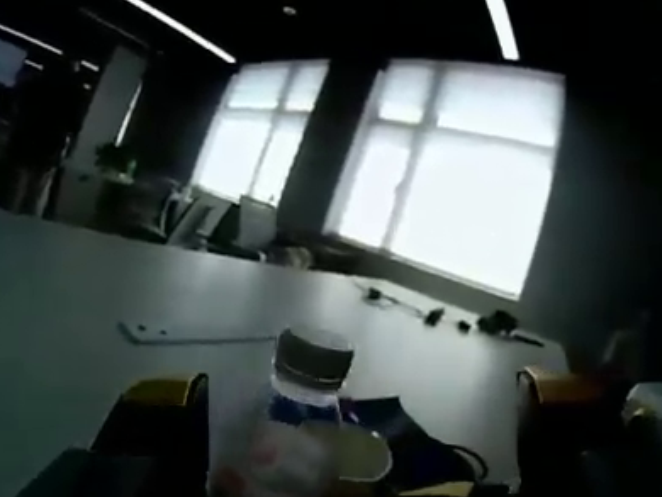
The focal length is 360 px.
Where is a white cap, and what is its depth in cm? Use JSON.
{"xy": [314, 358], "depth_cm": 13.6}
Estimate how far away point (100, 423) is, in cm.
21.2
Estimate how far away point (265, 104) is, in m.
3.947
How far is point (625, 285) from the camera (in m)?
1.836
